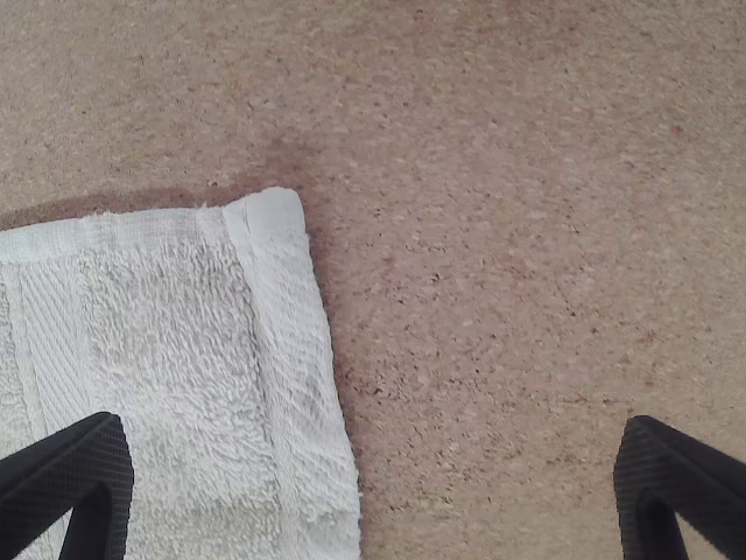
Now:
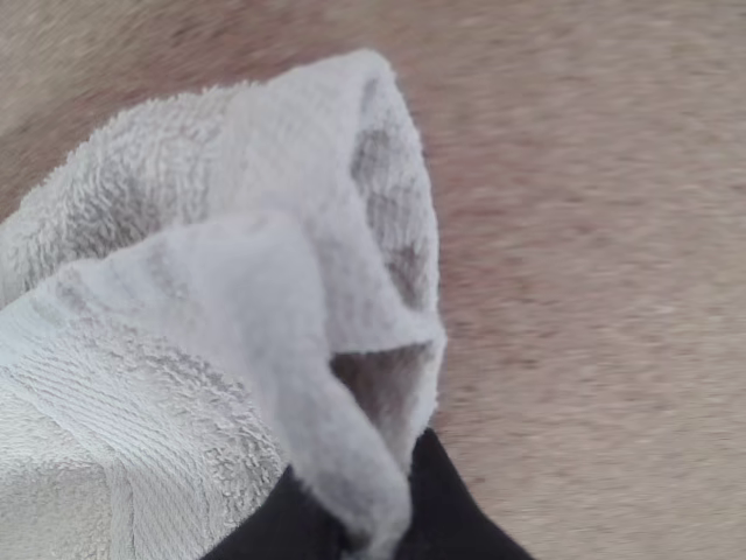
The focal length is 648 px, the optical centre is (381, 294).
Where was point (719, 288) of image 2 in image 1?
out of view
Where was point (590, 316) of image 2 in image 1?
out of view
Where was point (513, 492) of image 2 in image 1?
out of view
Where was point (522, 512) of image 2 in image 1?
out of view
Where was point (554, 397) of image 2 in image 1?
out of view
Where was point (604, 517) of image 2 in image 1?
out of view
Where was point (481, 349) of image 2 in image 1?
out of view
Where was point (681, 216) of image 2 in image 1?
out of view
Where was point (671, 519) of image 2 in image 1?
out of view
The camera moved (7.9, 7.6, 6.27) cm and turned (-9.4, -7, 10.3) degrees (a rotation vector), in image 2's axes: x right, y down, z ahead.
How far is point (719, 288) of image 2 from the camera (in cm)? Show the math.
Same point in image 1: out of view, so can't triangulate
Depth ≈ 9.0 cm
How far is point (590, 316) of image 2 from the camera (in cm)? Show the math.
Same point in image 1: out of view, so can't triangulate
Depth ≈ 9.5 cm
